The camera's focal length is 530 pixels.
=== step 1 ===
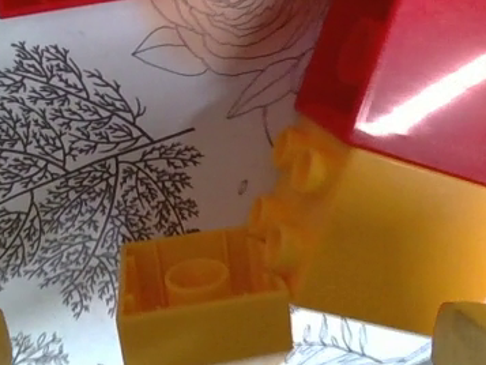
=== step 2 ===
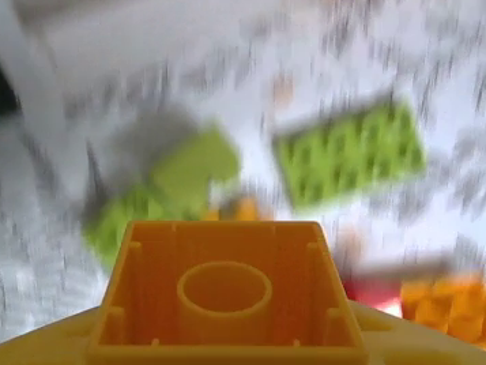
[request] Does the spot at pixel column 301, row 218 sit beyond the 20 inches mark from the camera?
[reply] No.
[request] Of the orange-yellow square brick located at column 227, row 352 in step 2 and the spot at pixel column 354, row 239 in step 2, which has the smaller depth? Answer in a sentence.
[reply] Of the orange-yellow square brick located at column 227, row 352 in step 2 and the spot at pixel column 354, row 239 in step 2, nearest the camera position is the orange-yellow square brick located at column 227, row 352 in step 2.
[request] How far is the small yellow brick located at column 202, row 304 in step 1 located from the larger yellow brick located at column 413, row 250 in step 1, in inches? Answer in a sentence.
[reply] The segment joining the small yellow brick located at column 202, row 304 in step 1 and the larger yellow brick located at column 413, row 250 in step 1 has a length of 1.6 inches.
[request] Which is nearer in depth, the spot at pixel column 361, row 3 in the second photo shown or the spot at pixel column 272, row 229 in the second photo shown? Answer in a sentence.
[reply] Weighing the spot at pixel column 361, row 3 in the second photo shown against the spot at pixel column 272, row 229 in the second photo shown for camera distance, the nearer is the spot at pixel column 272, row 229 in the second photo shown.
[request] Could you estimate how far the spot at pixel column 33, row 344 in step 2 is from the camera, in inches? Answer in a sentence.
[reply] The depth at the spot at pixel column 33, row 344 in step 2 is 3.0 inches.
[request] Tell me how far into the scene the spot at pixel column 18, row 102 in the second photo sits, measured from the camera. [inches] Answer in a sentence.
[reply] From where the picture was taken, the spot at pixel column 18, row 102 in the second photo is about 6.9 inches away.
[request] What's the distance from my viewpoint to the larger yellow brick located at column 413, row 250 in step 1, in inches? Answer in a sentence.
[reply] The z-distance from the camera to the larger yellow brick located at column 413, row 250 in step 1 is 4.0 inches.
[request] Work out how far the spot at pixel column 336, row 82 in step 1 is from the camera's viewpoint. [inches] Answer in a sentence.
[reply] The depth at the spot at pixel column 336, row 82 in step 1 is 4.2 inches.
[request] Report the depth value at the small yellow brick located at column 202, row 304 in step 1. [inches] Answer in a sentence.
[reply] Looking through the camera, the small yellow brick located at column 202, row 304 in step 1 is about 3.8 inches away.
